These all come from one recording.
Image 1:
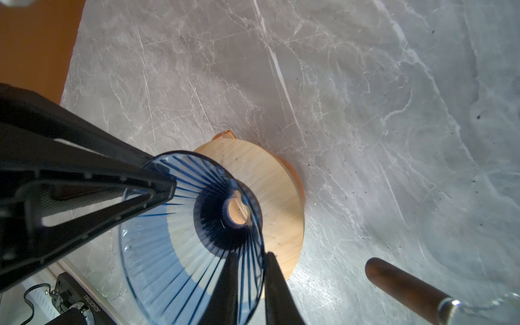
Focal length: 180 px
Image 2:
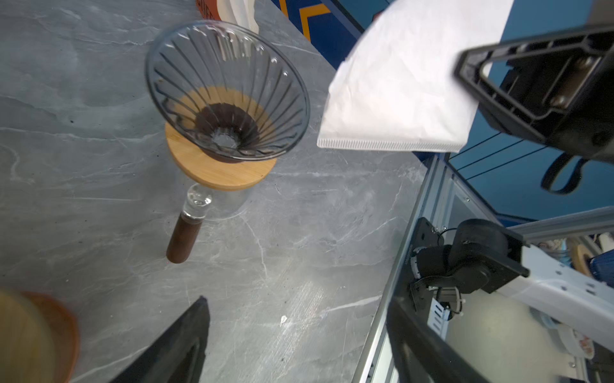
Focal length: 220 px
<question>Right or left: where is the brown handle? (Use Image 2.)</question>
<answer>left</answer>
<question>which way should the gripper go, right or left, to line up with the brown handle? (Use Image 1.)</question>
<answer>right</answer>
